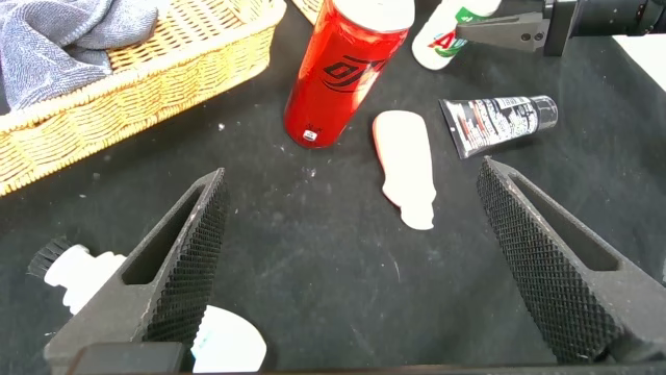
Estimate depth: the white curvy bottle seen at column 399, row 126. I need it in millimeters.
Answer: 324
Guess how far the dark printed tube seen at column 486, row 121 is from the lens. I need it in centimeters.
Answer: 37.9
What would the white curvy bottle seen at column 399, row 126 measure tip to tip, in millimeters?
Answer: 117
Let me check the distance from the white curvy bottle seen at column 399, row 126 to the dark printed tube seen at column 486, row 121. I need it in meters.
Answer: 0.125
